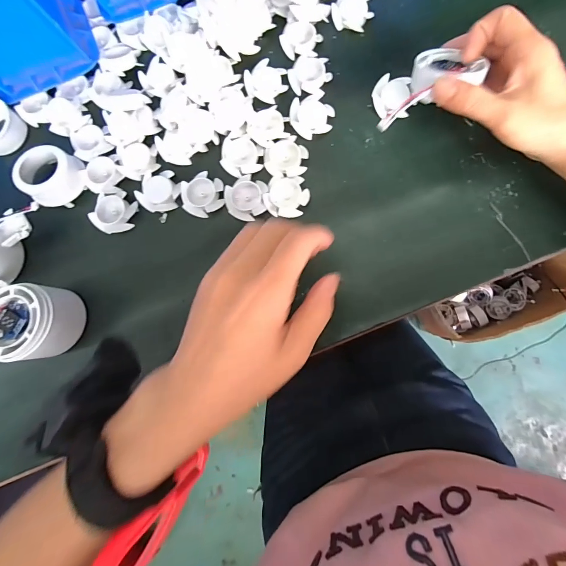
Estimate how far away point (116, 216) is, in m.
0.30
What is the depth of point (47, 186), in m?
0.29
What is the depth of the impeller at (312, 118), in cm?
31.1
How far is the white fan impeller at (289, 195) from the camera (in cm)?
29.6
